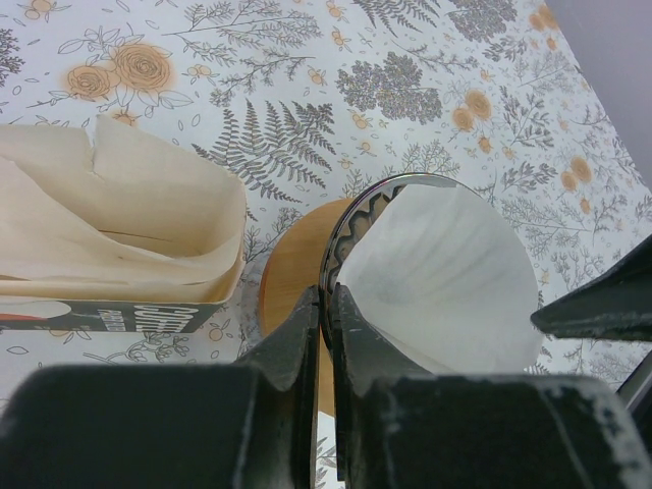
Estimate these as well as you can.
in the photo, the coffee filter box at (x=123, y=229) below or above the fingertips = above
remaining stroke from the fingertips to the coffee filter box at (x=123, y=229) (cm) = 8.0
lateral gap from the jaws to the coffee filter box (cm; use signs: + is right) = -12.2
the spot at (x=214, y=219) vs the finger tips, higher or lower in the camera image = higher
